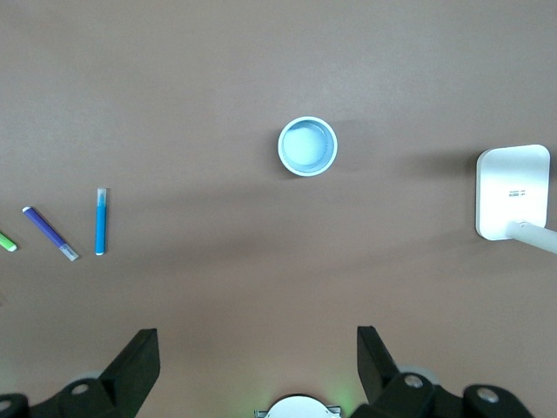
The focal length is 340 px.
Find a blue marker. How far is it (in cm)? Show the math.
Position in the image: (31, 213)
Endpoints: (25, 207), (76, 258)
Apparent span = sqrt((76 - 25)^2 + (258 - 207)^2) = 72 px
True span ≈ 13.3 cm
Depth = focal length * true span / apparent span = 340 * 13.3 / 72 = 62.8 cm
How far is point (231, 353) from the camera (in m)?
0.704
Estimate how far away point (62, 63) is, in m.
0.584
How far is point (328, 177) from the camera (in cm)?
62.0
